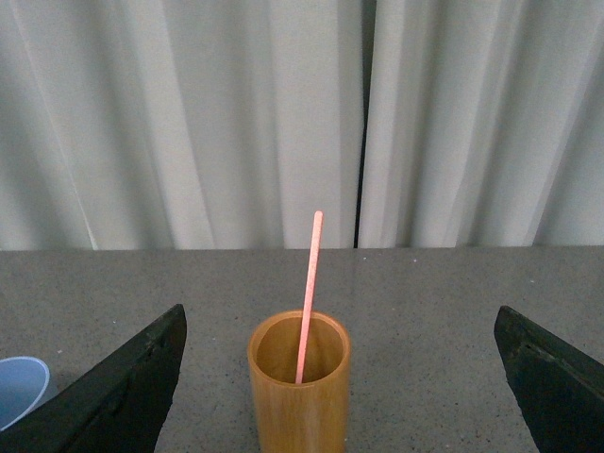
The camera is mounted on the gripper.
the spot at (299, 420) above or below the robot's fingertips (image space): below
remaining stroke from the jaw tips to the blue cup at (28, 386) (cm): 14.2
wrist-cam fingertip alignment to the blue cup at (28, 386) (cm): left by 25.3 / down by 21.7
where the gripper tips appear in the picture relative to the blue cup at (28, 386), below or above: above
